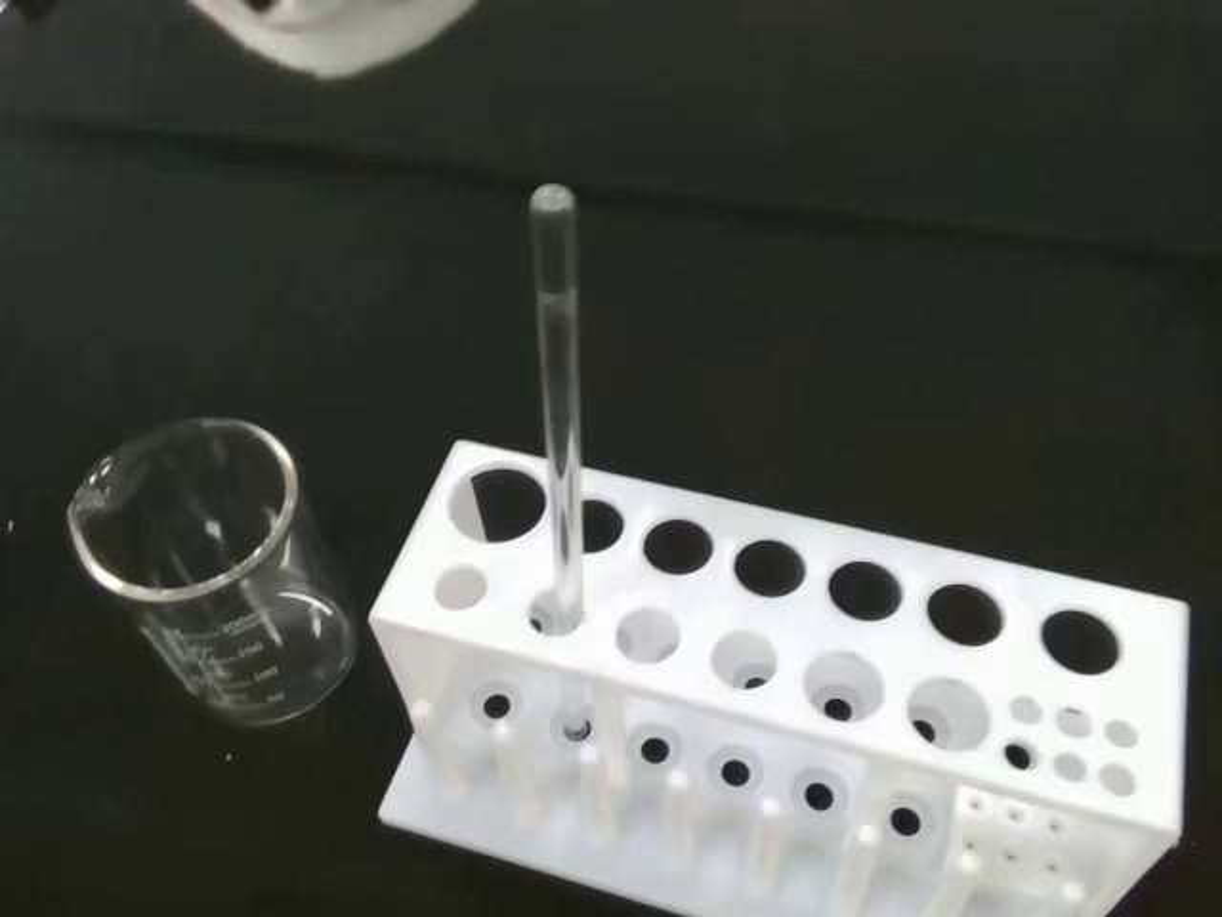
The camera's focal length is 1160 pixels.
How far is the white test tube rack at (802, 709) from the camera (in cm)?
31.7
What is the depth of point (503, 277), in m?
0.552
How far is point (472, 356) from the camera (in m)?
0.523
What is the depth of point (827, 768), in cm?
39.3
